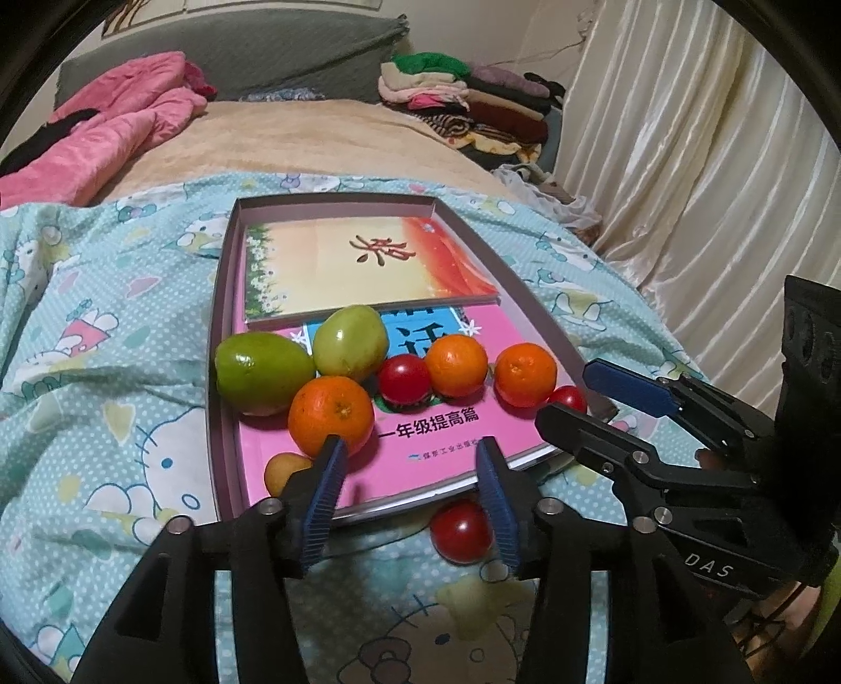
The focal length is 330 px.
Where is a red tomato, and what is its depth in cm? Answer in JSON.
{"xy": [403, 378], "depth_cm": 17.1}
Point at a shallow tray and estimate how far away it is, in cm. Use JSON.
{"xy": [225, 465], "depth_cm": 12.4}
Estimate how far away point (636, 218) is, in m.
1.079
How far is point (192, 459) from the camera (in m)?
0.131
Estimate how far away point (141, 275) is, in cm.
18.8
